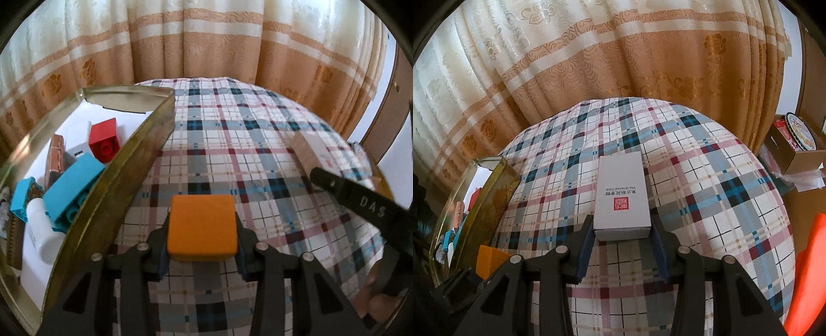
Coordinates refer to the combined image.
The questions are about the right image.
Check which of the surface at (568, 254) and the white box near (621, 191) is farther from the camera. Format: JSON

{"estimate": "white box near (621, 191)"}

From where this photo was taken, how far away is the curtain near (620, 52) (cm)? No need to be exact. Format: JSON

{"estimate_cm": 29}

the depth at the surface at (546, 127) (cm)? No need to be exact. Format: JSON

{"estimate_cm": 31}

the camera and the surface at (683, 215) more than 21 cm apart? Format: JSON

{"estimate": false}

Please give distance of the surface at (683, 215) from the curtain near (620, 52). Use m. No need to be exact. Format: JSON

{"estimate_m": 0.38}

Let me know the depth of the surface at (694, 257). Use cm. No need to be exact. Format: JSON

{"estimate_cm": 7}

